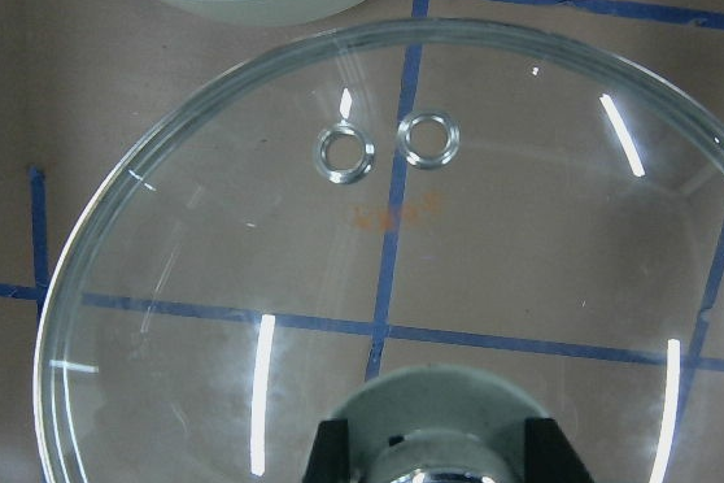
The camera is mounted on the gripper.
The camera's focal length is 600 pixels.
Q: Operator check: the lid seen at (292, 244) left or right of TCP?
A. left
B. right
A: A
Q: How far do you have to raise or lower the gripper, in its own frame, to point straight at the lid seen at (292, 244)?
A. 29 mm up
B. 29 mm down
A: A
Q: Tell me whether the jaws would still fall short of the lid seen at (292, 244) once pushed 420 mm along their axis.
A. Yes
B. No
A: B
